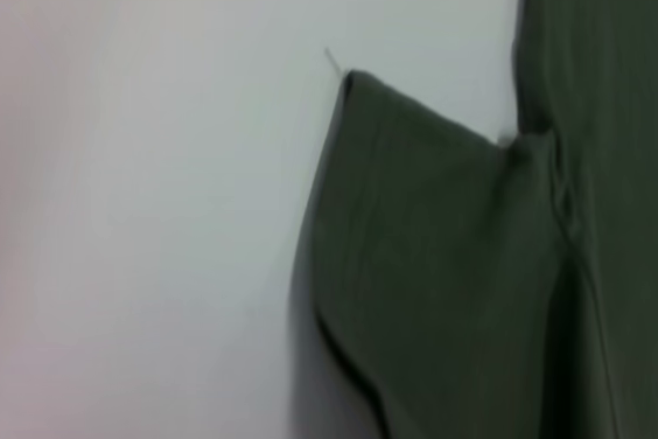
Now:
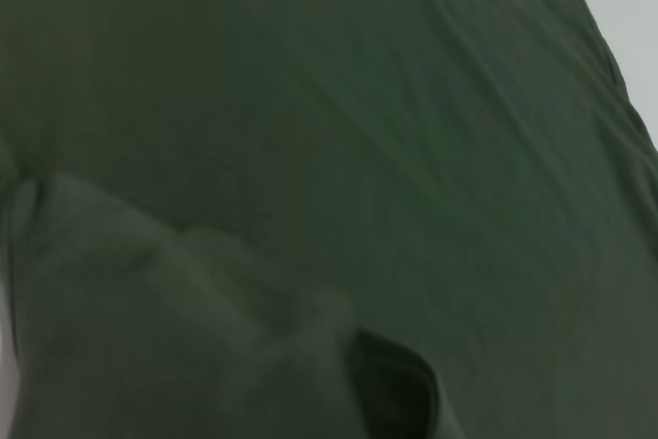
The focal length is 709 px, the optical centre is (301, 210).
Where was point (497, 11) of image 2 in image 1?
out of view
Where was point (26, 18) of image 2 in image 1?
[575, 7]
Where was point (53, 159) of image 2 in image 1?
[586, 118]
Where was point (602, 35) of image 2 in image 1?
out of view
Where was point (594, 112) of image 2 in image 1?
out of view
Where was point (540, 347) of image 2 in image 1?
out of view
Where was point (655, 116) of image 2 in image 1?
out of view
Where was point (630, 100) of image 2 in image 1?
out of view
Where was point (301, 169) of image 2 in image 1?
out of view
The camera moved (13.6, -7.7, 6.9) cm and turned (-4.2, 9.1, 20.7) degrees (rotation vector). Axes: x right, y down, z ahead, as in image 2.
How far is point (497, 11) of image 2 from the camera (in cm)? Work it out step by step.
In image 1: out of view, so can't triangulate
Depth by eye ≈ 50.9 cm
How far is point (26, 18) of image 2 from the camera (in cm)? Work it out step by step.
In image 1: (575, 7)
Lens distortion: small
Without the rotation = (575, 7) rotated by (4.2, -9.1, -20.7) degrees = (364, -104)
Disparity in x = 364 - 26 = 338 px
Pixels from centre = 364 - 301 = 63 px
Depth = (focal length × move right - pixels from centre × move ahead) / disparity = (709 × 13.6 - 63 × 6.9) / 338 = (9642.4 - 434.7) / 338 = 9207.7 / 338 = 27.2 cm
